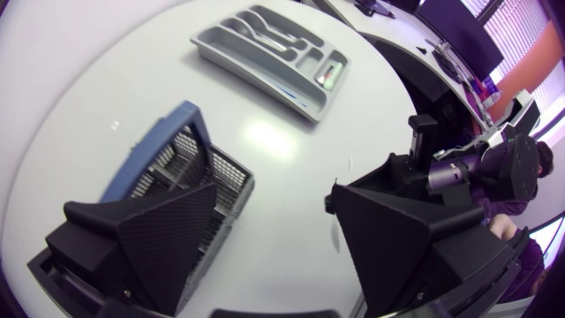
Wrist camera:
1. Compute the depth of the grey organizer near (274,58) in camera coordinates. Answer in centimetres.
43.1 centimetres
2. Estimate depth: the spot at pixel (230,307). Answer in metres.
0.244 metres
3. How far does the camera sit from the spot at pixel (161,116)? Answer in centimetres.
35.8 centimetres
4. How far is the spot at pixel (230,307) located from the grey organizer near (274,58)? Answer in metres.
0.508 metres
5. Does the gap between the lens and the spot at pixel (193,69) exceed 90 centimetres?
no
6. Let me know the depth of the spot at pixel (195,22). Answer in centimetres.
50.5 centimetres
